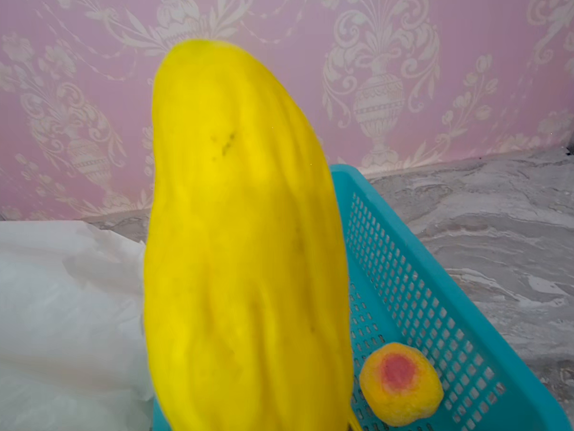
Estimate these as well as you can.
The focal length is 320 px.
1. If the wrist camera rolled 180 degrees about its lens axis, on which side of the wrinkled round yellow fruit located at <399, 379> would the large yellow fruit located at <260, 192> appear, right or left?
right
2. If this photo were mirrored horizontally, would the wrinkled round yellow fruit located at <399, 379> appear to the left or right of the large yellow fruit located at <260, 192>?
left
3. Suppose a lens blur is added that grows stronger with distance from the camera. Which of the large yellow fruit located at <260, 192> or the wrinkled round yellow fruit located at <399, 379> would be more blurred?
the wrinkled round yellow fruit
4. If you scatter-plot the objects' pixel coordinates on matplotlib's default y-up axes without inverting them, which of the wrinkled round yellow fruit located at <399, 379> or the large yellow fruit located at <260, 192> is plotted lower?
the large yellow fruit
